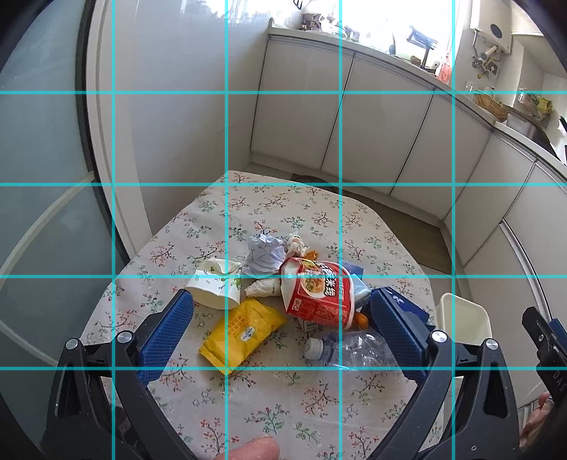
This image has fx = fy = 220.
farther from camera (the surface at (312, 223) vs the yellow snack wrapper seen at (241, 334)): surface at (312, 223)
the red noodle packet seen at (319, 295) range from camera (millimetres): 266
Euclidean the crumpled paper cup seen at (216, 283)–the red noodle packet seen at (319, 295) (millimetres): 151
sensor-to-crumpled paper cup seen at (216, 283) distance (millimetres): 309
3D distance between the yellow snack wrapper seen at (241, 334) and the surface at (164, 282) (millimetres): 161
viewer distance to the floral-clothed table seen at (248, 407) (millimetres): 217
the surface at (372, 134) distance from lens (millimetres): 904
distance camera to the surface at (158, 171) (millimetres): 506
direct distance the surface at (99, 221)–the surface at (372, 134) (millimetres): 1064
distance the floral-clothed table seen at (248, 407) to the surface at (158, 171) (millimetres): 572
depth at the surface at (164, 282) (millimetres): 325
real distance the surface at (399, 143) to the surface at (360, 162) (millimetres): 228
